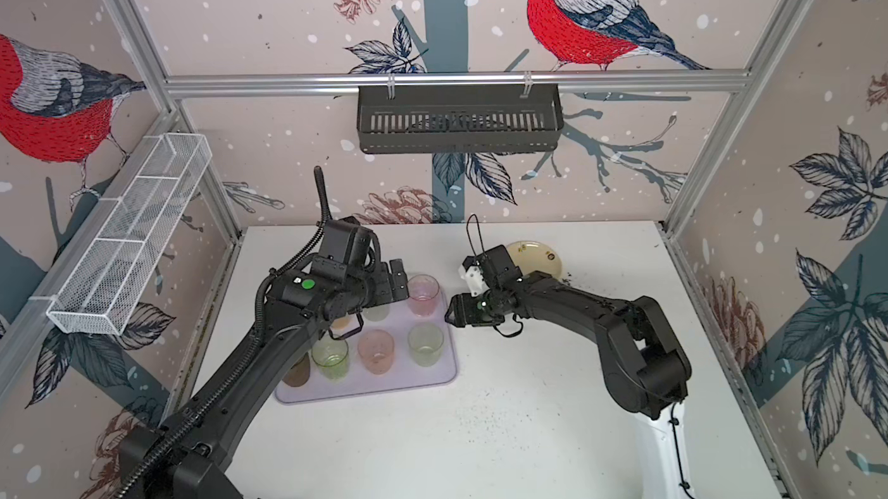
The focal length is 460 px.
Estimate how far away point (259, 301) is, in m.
0.531
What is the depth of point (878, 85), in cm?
67.2
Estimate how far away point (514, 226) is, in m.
1.223
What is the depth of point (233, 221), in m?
1.232
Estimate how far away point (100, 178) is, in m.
0.800
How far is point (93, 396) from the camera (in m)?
0.774
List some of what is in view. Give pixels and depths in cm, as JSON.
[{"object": "pale green far glass", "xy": [426, 341], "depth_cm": 99.2}, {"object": "horizontal aluminium bar", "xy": [176, 83], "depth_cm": 93.6}, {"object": "white wire mesh shelf", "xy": [97, 295], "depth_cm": 70.6}, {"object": "black hanging wire basket", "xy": [429, 119], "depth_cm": 107.4}]
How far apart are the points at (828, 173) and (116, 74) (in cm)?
124.3
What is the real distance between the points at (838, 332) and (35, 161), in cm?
127.4
